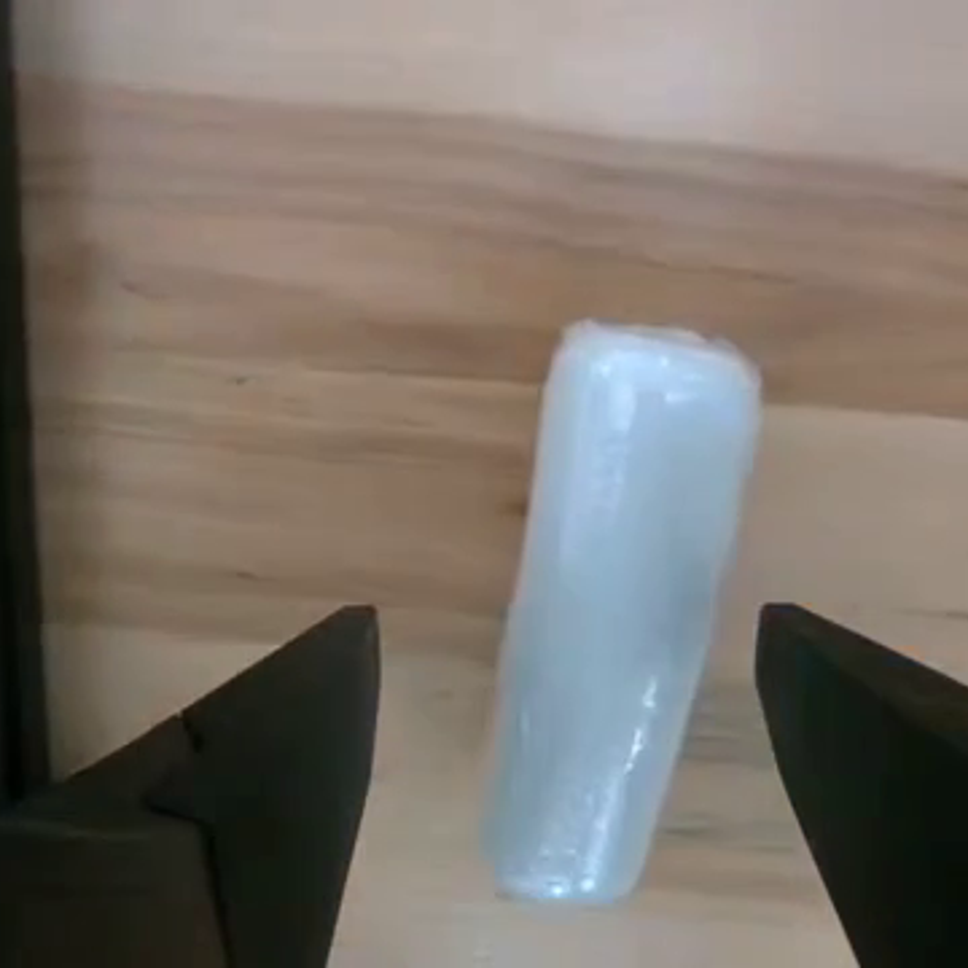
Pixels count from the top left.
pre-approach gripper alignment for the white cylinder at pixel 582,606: left 0 mm and up 6 mm
